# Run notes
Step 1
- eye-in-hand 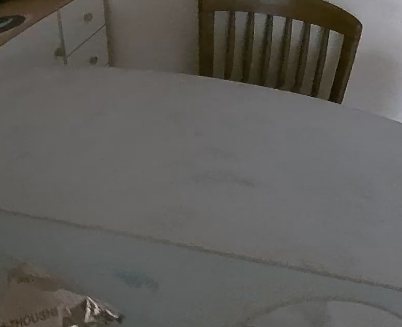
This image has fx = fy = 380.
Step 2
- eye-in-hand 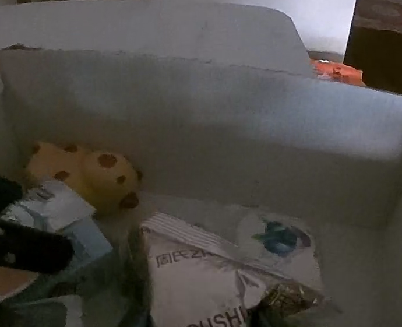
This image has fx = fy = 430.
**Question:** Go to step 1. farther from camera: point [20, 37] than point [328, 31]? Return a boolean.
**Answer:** false

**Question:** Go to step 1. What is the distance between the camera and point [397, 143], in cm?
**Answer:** 47.2 cm

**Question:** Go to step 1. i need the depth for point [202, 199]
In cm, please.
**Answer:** 35.2 cm

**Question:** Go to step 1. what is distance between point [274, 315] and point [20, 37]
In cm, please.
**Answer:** 70.3 cm

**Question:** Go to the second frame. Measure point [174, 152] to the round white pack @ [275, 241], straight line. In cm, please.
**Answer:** 9.8 cm

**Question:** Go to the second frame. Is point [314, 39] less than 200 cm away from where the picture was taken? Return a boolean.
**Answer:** true

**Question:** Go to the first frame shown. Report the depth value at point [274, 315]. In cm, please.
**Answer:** 26.2 cm

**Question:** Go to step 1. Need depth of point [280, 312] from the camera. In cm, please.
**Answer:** 26.5 cm

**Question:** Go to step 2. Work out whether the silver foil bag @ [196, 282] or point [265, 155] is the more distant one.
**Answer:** point [265, 155]

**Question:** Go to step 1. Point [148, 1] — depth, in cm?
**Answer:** 110.9 cm

